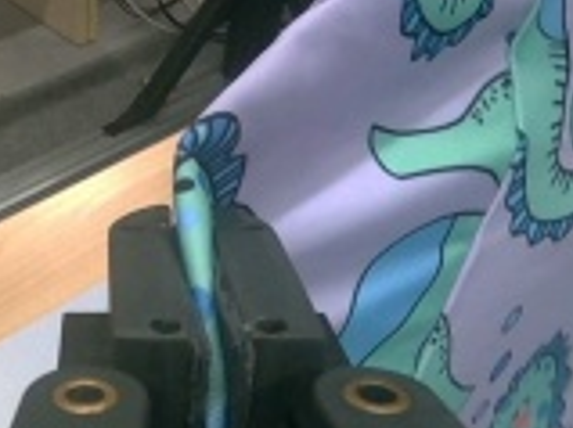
<question>How far does the spot at pixel 149,62 lie from the point of view of this shot? A rough figure will do.</question>
<answer>1.7 m</answer>
<question>Measure the straight-line distance from the spot at pixel 463,95 to the spot at pixel 95,188. A rough figure will do.</question>
<answer>0.4 m</answer>
<question>Compare the depth of the spot at pixel 178,113 and the spot at pixel 95,188. Which is farther?</question>
<answer>The spot at pixel 178,113</answer>
